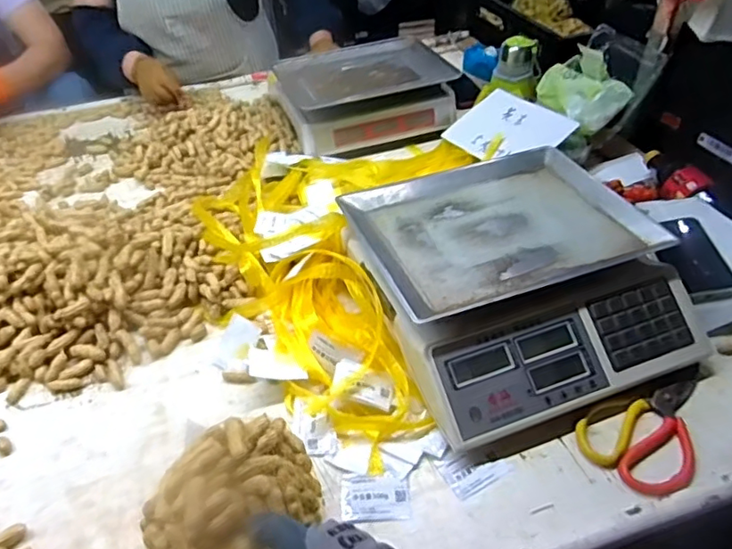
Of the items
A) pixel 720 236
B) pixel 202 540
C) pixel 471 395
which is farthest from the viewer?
pixel 720 236

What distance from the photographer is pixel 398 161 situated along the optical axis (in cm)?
102.4

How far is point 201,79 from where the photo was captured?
128.5cm

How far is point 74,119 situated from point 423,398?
102.5 centimetres

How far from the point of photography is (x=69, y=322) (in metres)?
0.72

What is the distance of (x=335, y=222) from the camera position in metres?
0.80

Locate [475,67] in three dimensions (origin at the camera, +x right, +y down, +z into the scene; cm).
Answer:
(24.5, -46.7, 128.5)

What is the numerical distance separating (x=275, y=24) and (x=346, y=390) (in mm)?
1056

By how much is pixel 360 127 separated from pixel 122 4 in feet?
2.01

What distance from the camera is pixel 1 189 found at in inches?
39.56

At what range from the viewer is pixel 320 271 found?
0.75 m

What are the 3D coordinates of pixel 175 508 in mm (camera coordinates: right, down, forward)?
(-160, 196, 463)

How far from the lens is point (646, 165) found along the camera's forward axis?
0.94 m

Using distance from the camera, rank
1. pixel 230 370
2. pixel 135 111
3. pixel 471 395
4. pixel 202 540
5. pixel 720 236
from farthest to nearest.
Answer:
pixel 135 111 > pixel 720 236 > pixel 230 370 > pixel 471 395 > pixel 202 540

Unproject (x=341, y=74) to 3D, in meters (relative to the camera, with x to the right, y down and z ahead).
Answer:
(-0.050, -0.392, 1.101)

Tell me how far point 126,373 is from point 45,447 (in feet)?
0.40

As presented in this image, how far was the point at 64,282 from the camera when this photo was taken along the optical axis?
0.73m

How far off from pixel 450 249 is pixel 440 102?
48.3 cm

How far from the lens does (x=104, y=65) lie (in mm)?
1269

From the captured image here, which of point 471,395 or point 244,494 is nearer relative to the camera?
point 244,494

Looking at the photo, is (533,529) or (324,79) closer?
(533,529)

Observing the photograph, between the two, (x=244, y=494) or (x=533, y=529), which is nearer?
(x=244, y=494)

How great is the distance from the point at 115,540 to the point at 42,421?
192 millimetres
